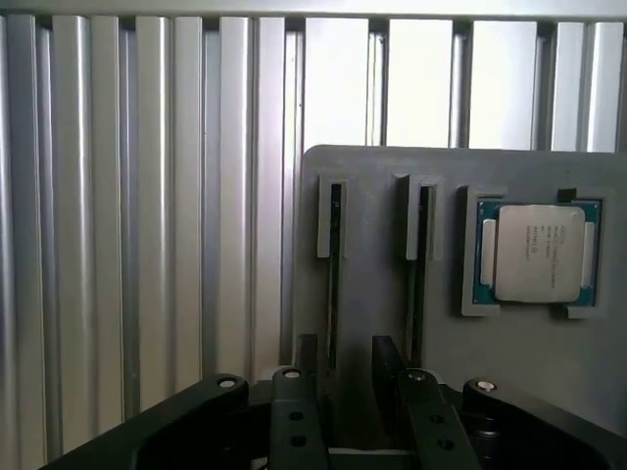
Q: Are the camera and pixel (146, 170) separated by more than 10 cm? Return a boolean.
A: true
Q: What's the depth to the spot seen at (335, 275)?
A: It's about 17.0 cm away.
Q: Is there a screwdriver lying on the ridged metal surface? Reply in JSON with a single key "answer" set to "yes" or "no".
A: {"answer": "no"}
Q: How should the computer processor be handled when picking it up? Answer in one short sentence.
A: Hold it gently by its edges and avoid touching the contacts underneath.
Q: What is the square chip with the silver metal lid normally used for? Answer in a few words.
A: Running a computer's instructions
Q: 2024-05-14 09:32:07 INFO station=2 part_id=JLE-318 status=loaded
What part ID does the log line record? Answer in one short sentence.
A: The part ID recorded is JLE-318.
